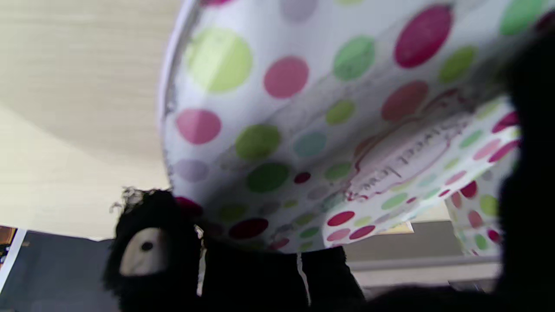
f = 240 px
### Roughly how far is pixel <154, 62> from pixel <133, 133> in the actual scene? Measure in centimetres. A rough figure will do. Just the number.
6

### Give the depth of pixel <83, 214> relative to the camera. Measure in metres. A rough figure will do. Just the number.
0.28

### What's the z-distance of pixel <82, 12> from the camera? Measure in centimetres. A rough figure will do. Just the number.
7

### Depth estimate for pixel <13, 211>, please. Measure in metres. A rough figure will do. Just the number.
0.26

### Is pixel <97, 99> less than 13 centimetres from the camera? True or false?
true

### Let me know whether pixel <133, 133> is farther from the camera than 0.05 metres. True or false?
true

